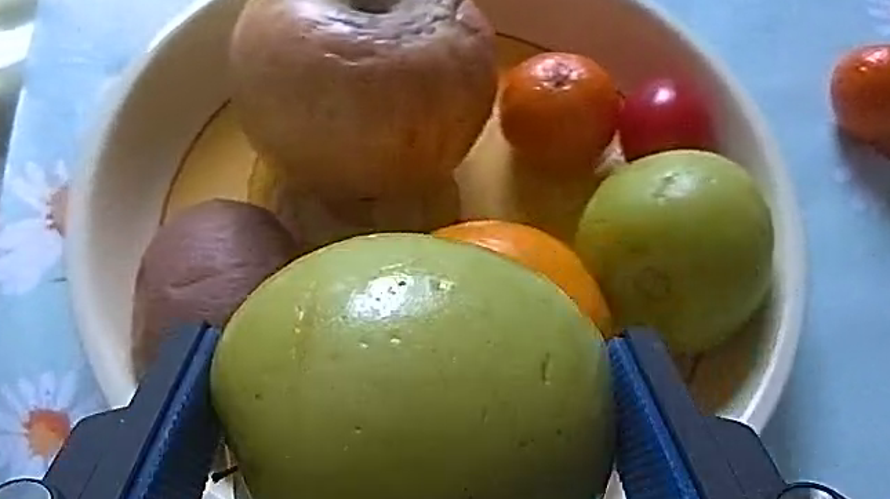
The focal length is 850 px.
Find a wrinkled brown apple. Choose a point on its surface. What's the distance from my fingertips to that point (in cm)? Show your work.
Where the fingertips would meet: pixel (417, 346), depth: about 13.1 cm
Wrinkled brown apple: pixel (363, 73), depth: about 20.4 cm
Ahead = object depth - fingertip depth = 20.4 - 13.1 = 7.3 cm
Right of the fingertips: about -1.3 cm
Down from the fingertips: about -4.7 cm
Straight-line distance = sqrt(ahead^2 + right^2 + down^2) = sqrt(7.3^2 + (-1.3)^2 + (-4.7)^2) = 8.8 cm
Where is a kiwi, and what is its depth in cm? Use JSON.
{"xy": [210, 268], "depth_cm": 19.7}
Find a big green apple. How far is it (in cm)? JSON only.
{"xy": [409, 425], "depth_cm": 9.0}
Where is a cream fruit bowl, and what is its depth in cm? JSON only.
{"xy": [105, 178], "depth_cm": 22.3}
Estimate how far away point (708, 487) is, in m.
0.08
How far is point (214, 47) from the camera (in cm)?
25.9
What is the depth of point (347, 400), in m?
0.09
